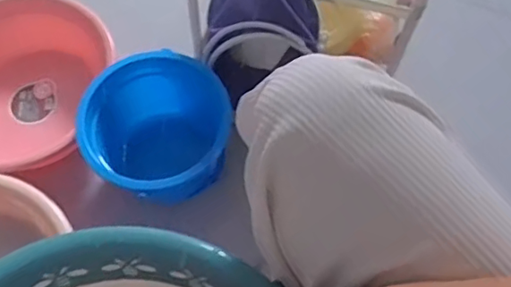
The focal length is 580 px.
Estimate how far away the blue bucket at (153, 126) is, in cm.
82.5
